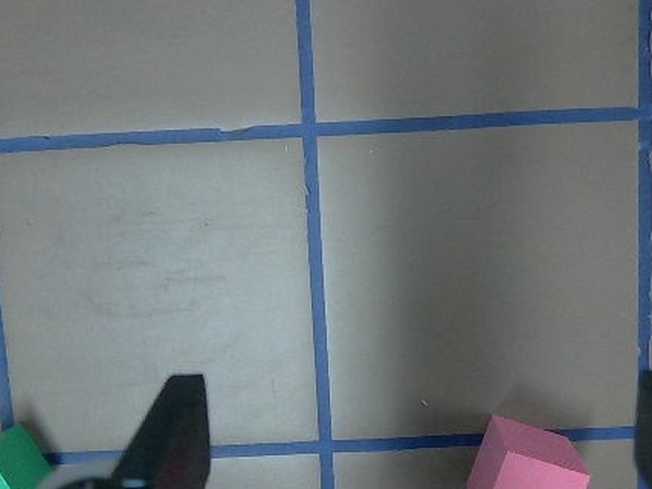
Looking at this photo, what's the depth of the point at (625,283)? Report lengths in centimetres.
50.9 centimetres
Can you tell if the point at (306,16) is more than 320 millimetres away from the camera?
Yes
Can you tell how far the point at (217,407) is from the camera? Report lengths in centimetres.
54.4 centimetres
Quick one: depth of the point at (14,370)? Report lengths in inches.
21.6 inches
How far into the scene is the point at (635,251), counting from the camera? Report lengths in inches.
19.9 inches
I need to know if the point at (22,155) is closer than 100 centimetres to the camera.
Yes
